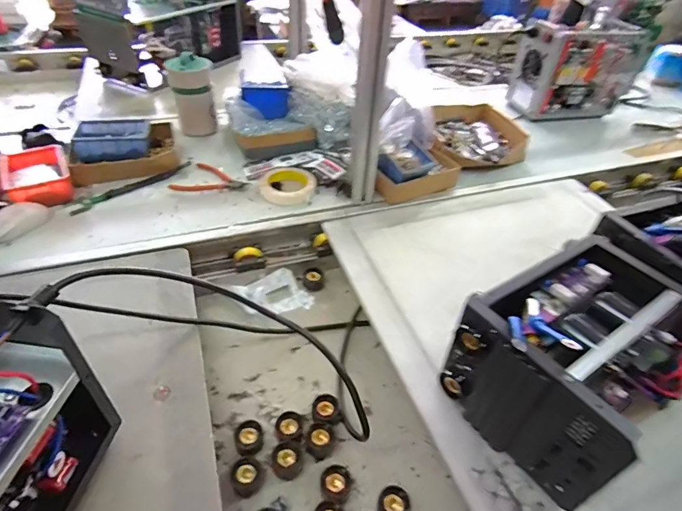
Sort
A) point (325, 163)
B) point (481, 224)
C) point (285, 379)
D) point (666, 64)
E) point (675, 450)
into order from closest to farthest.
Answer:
point (675, 450) → point (285, 379) → point (481, 224) → point (325, 163) → point (666, 64)

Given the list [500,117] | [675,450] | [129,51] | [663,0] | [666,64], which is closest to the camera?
[675,450]

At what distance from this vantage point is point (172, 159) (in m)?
0.846

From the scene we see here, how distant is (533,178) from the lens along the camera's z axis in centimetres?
91.7

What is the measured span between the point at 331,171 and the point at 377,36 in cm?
28.8

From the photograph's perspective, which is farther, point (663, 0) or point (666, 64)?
point (663, 0)

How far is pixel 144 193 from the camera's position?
79.6cm

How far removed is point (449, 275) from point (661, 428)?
32.6 centimetres

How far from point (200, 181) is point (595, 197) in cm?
80.9

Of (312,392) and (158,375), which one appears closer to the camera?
(158,375)

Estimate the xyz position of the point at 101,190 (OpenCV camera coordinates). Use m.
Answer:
(-0.458, -0.124, 0.790)

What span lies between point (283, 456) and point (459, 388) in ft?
0.753

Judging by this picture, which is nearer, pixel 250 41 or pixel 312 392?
pixel 312 392

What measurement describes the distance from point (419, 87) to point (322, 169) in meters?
0.906

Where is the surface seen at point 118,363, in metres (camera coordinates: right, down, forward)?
(-0.282, 0.137, 0.525)

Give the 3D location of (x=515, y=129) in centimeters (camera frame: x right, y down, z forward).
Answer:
(42.0, -30.4, 99.3)

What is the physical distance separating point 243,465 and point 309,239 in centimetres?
40.4

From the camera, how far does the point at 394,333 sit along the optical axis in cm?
60.4

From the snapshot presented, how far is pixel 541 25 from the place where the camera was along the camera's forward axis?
1.064 m

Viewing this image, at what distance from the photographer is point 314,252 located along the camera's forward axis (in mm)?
758

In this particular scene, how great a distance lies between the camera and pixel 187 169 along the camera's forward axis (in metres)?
0.862

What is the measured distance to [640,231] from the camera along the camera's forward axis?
548 mm

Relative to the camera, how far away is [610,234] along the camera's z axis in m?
0.560
